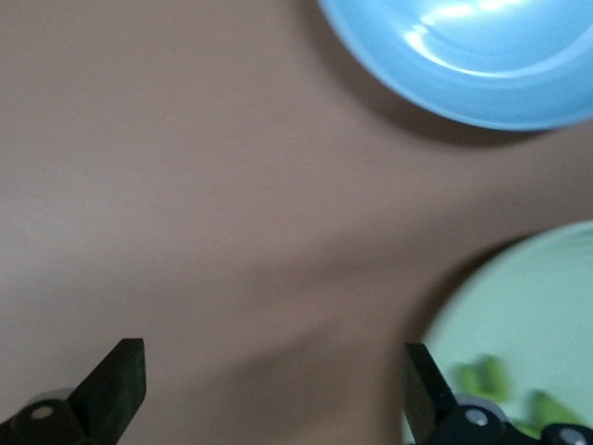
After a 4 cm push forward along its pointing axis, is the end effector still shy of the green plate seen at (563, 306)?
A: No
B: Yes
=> B
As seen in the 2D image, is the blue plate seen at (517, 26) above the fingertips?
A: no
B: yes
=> B
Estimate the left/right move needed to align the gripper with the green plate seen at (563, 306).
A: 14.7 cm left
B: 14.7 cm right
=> B
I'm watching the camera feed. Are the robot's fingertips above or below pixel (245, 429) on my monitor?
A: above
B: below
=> A
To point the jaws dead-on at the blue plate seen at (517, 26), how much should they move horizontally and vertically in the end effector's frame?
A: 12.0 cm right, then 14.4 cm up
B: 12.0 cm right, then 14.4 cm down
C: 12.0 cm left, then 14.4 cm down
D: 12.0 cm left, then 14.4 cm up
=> A
